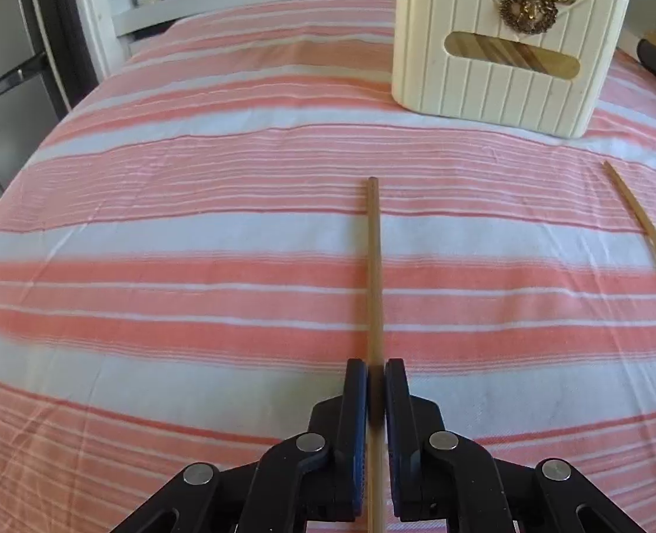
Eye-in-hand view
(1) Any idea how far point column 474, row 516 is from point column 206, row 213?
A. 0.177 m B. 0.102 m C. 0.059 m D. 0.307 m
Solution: A
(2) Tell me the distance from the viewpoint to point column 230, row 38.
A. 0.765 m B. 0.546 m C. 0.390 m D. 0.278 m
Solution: C
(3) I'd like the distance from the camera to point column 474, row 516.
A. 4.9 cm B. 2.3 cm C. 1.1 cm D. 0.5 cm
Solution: A
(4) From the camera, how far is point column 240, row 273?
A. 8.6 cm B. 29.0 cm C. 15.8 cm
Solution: C
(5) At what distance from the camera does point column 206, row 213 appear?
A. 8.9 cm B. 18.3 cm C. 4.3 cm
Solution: B
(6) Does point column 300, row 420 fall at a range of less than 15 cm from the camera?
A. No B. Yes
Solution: B
